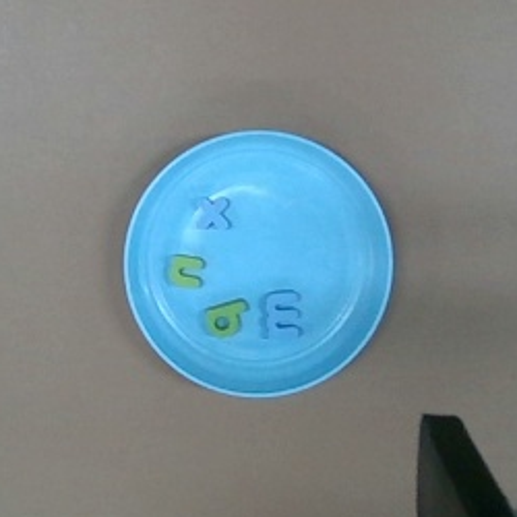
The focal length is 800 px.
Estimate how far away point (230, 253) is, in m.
0.615
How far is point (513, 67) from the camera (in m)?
0.621
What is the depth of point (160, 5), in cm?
61.3
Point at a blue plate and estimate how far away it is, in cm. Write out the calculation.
Pixel: (259, 263)
Edge pixels: (125, 263), (391, 263)
Size in the image = 391 - 125 = 266 px
Physical size ≈ 19.9 cm
Distance from the camera = focal length * physical size / size in the image = 800 * 19.9 / 266 = 59.8 cm
